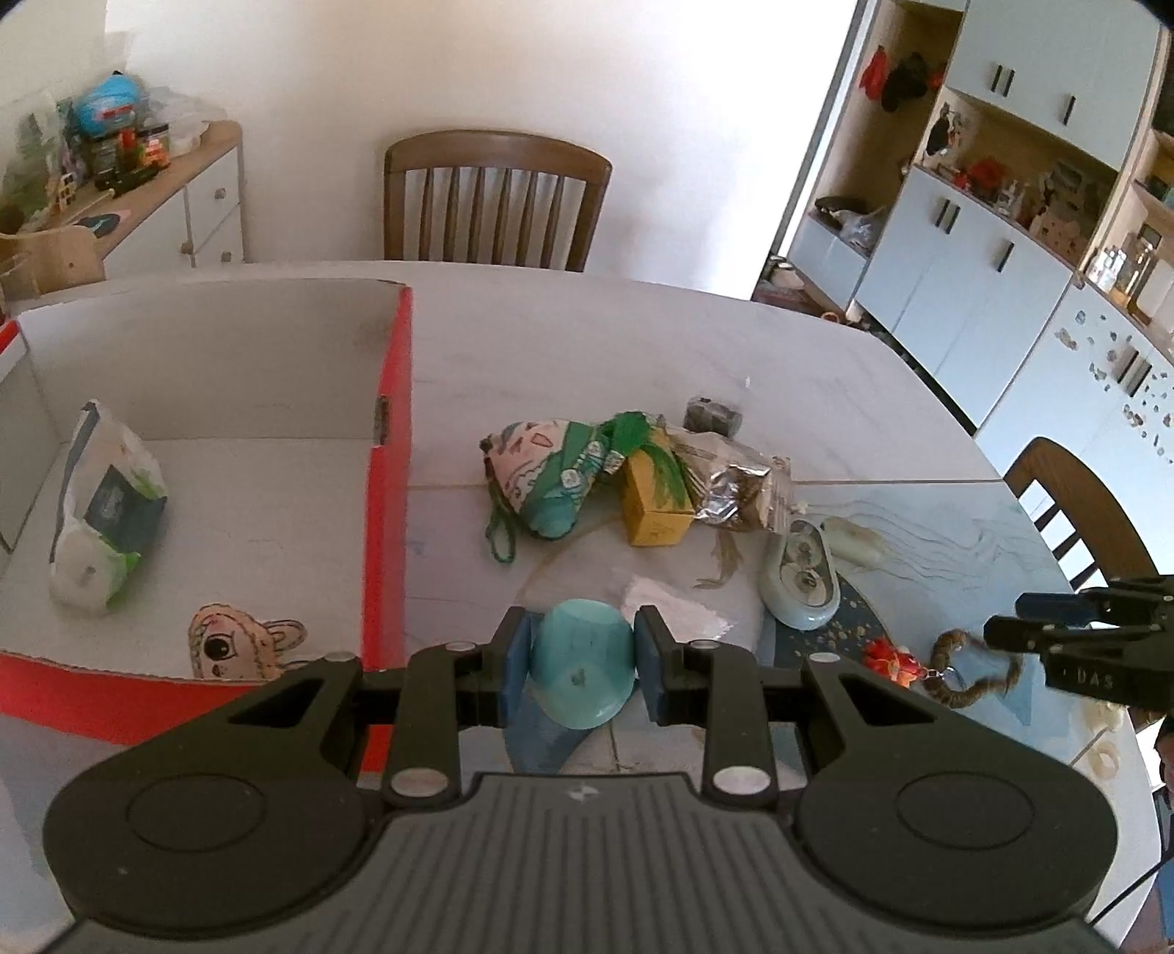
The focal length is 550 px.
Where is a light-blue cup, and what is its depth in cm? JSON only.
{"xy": [580, 654], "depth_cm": 13.7}
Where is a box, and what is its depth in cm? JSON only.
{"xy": [654, 521], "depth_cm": 29.6}
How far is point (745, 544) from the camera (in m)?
0.327
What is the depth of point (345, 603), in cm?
24.4
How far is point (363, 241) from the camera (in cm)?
103.0
